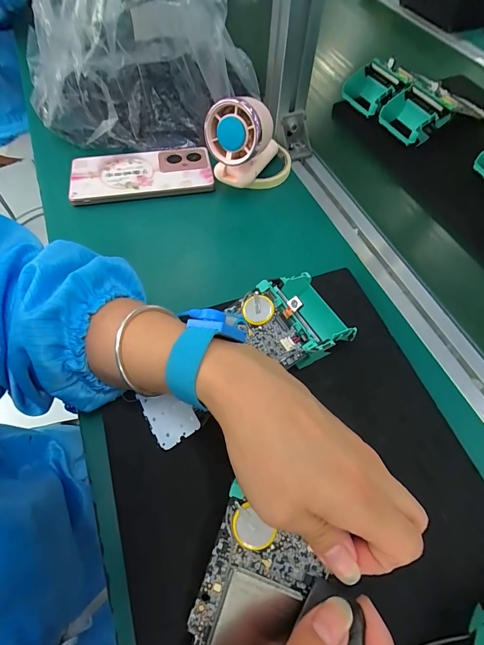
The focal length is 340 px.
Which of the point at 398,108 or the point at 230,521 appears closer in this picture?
the point at 230,521

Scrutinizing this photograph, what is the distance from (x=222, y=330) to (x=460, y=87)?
0.626 meters

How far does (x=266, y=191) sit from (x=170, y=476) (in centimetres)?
32.7

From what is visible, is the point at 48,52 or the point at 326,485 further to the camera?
the point at 48,52

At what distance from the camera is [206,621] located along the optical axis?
0.183 metres

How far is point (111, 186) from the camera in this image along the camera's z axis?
39.3cm

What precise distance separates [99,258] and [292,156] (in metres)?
0.316

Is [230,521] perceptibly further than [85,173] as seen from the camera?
No

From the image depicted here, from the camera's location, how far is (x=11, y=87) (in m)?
0.715

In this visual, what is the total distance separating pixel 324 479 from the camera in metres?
0.156

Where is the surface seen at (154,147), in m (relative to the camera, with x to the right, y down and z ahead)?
(-0.113, -0.224, 0.438)

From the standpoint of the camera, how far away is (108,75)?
46.9 centimetres

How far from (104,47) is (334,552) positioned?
50.5 cm

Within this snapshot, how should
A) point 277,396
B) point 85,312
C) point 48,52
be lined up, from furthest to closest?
point 48,52 → point 85,312 → point 277,396

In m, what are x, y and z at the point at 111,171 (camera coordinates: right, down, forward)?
(-0.155, -0.179, 0.406)

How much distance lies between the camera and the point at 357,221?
1.347ft

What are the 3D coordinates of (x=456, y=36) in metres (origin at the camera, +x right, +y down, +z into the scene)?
(0.415, -0.556, 0.662)

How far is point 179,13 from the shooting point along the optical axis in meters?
0.352

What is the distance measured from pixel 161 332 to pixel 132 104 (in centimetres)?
34.7

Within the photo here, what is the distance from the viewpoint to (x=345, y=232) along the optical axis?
1.325 feet

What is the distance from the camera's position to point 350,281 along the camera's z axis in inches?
13.10

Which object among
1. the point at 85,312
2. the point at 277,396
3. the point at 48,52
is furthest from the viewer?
the point at 48,52

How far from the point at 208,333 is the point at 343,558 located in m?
0.135
